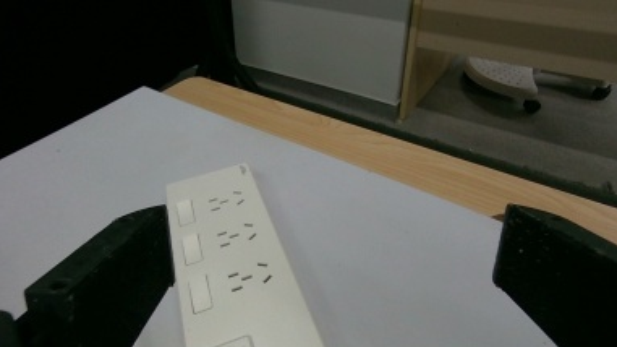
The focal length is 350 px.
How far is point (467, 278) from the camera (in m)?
0.279
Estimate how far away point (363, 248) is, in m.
0.307
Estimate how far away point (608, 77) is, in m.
1.092
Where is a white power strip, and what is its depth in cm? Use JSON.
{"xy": [251, 336], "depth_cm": 23.1}
